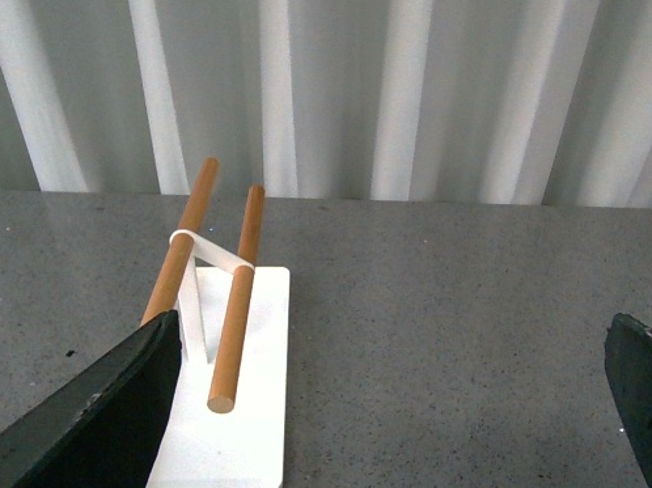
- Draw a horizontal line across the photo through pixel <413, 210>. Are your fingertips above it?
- No.
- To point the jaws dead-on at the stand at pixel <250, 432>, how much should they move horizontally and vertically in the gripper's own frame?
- 3.0 inches to the left and 10.3 inches down, roughly.
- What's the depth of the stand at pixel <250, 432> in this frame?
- Somewhere near 15.4 inches.
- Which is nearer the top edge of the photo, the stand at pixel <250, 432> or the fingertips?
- The fingertips are closer to the top edge than the stand at pixel <250, 432>.
